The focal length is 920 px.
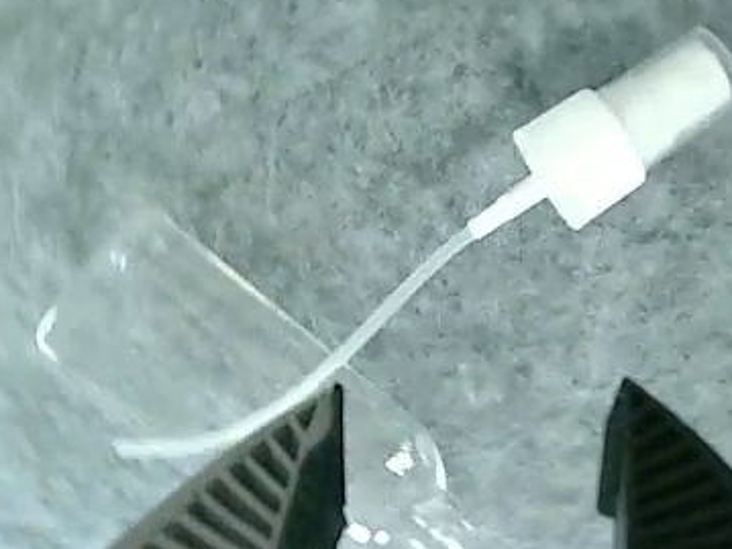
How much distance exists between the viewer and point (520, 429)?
23.6cm

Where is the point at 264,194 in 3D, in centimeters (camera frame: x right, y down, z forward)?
(-2.5, -1.9, 22.9)

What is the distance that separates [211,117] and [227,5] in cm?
2.6

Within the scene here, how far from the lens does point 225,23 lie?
217 millimetres

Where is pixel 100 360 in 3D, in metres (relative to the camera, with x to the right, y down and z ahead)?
(-0.072, 0.024, 0.258)

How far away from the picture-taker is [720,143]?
0.656 ft

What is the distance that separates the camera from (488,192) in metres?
0.216

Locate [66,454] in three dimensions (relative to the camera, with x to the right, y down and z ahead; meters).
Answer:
(-0.086, 0.052, 0.273)

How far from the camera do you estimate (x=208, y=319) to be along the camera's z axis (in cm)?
24.5

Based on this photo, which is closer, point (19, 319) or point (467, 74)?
point (467, 74)

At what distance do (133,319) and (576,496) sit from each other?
127 millimetres

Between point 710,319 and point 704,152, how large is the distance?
1.61 inches

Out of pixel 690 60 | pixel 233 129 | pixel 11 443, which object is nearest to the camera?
pixel 690 60

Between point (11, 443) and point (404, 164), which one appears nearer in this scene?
point (404, 164)

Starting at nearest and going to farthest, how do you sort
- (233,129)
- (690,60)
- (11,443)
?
(690,60) → (233,129) → (11,443)

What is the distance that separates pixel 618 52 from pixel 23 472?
20.5 centimetres

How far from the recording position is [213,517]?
104 mm

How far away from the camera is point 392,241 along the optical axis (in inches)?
8.87

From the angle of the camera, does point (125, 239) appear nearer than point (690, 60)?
No

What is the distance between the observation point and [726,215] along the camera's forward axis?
0.205m

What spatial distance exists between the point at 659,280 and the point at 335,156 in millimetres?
83

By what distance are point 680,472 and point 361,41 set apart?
13.4 centimetres

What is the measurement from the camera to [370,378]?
0.788 ft
